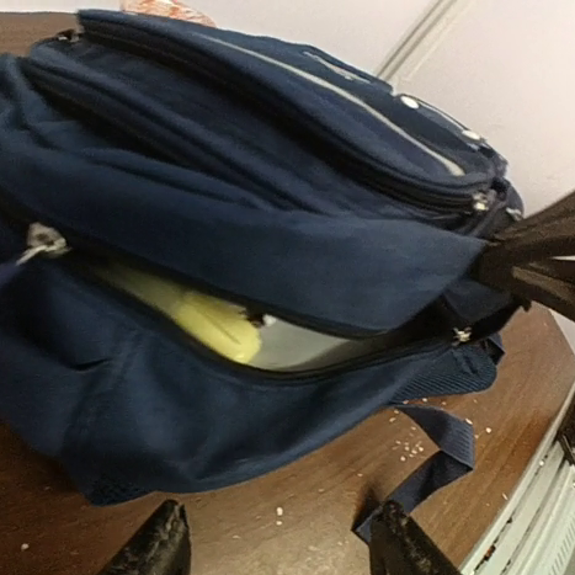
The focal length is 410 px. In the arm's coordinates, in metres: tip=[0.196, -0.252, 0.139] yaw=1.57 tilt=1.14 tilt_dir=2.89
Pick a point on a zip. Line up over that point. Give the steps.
Zip: at (366, 171)
Spot straight below the gripper: (160, 545)
Gap right in the picture ≈ 0.005 m
Gap up in the picture ≈ 0.090 m
Picture right, in the arm's axes = (cos(yaw), sin(yaw)) = (cos(1.57), sin(1.57)) = (0.001, 1.000)
Picture up, in the arm's axes = (-sin(yaw), cos(yaw)) = (-1.000, 0.001)
Move = gap right · picture right + gap up · picture up = 0.005 · (0.001, 1.000) + 0.090 · (-1.000, 0.001) = (-0.090, 0.005) m
Target = tip + move = (0.196, -0.252) + (-0.090, 0.005) = (0.106, -0.247) m
Length of the move = √((-0.090)² + 0.005²) = 0.090 m
Lined up before moving (within 0.02 m)? 0.090 ≥ 0.02, so no
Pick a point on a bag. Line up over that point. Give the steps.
Bag: at (239, 169)
Spot straight below the gripper: (160, 545)
Gap right in the picture ≈ -0.031 m, after correcting for the viewing angle (in raw pixels, the point is right of the landing spot)
Gap up in the picture ≈ 0.079 m
Picture right, in the arm's axes = (cos(yaw), sin(yaw)) = (cos(1.57), sin(1.57)) = (0.001, 1.000)
Picture up, in the arm's axes = (-sin(yaw), cos(yaw)) = (-1.000, 0.001)
Move = gap right · picture right + gap up · picture up = -0.031 · (0.001, 1.000) + 0.079 · (-1.000, 0.001) = (-0.079, -0.031) m
Target = tip + move = (0.196, -0.252) + (-0.079, -0.031) = (0.117, -0.283) m
Length of the move = √((-0.079)² + (-0.031)²) = 0.085 m
Lined up before moving (within 0.02 m)? 0.085 ≥ 0.02, so no
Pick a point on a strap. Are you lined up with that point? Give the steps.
Strap: at (451, 434)
Spot straight below the gripper: (160, 545)
Gap right in the picture ≈ 0.146 m
Gap up in the picture ≈ 0.063 m
Picture right, in the arm's axes = (cos(yaw), sin(yaw)) = (cos(1.57), sin(1.57)) = (0.001, 1.000)
Picture up, in the arm's axes = (-sin(yaw), cos(yaw)) = (-1.000, 0.001)
Move = gap right · picture right + gap up · picture up = 0.146 · (0.001, 1.000) + 0.063 · (-1.000, 0.001) = (-0.063, 0.146) m
Target = tip + move = (0.196, -0.252) + (-0.063, 0.146) = (0.133, -0.106) m
Length of the move = √((-0.063)² + 0.146²) = 0.159 m
Lined up (within 0.02 m)? 0.159 ≥ 0.02, so no
